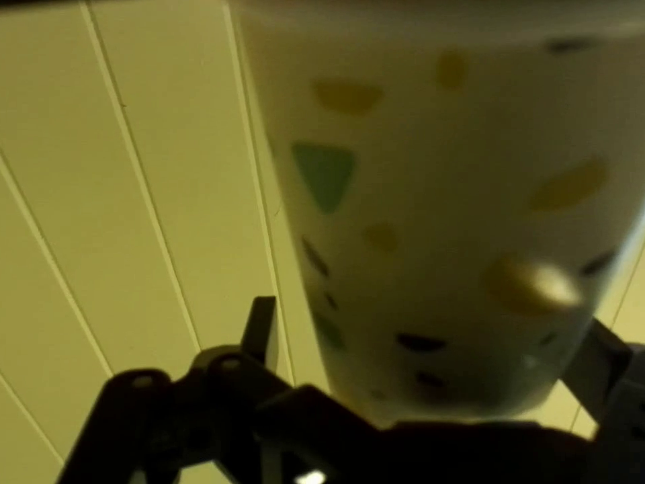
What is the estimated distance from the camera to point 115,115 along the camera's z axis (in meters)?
0.326

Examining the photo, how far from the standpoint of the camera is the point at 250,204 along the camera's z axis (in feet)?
1.258

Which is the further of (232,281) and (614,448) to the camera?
(232,281)

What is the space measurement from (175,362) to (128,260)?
122mm

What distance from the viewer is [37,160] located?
1.087 feet

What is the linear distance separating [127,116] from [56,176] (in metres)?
0.068

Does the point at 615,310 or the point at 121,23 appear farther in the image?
the point at 615,310

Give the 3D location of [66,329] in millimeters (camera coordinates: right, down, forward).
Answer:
(-215, 73, 412)

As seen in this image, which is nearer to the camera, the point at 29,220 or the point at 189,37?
the point at 189,37

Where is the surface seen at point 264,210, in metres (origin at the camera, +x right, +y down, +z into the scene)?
(-0.046, -0.025, 0.389)

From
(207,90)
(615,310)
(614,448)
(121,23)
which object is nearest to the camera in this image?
(614,448)

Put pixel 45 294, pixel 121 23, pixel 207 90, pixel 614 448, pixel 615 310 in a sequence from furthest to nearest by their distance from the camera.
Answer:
1. pixel 615 310
2. pixel 45 294
3. pixel 207 90
4. pixel 121 23
5. pixel 614 448

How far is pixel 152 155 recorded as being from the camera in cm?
34.6

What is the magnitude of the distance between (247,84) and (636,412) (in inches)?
11.81

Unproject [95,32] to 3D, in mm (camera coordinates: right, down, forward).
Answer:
(-137, -126, 297)

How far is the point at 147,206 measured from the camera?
36.7cm

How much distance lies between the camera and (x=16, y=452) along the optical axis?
1.579 feet

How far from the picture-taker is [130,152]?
34.2 cm

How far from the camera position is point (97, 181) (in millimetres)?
348

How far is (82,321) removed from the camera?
41.2 cm

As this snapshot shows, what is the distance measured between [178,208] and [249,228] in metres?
0.057

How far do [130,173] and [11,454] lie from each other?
33.4 centimetres

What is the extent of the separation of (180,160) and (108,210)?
6.6 cm
